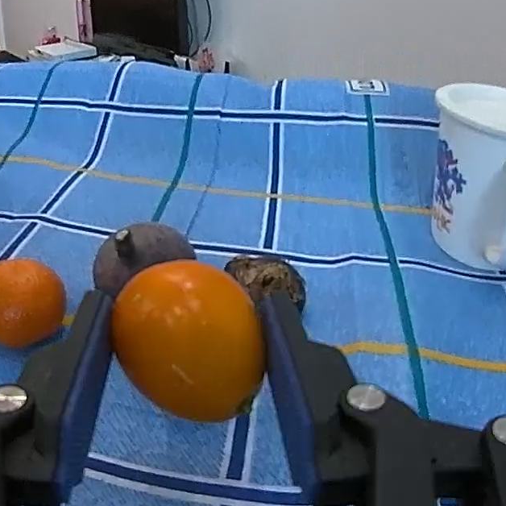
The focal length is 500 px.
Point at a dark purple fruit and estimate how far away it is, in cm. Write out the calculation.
Pixel: (142, 246)
Edges: (92, 275), (180, 233)
Span in the image = sqrt((180 - 92)**2 + (275 - 233)**2) = 98 px
Real span ~ 4.7 cm
Depth = focal length * real span / span in the image = 500 * 4.7 / 98 = 24.0 cm
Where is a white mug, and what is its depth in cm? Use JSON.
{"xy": [504, 143], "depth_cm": 22.6}
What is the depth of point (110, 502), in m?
0.15
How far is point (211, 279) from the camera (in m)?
0.11
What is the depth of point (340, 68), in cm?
145.5
